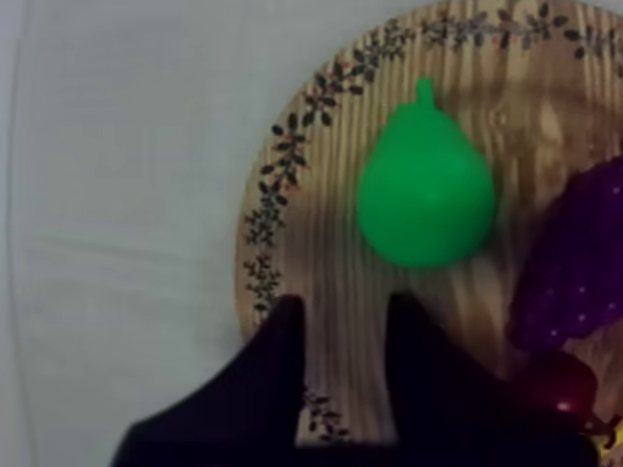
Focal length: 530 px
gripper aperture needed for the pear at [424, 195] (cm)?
6.9
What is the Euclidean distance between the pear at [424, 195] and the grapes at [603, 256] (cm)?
9.4
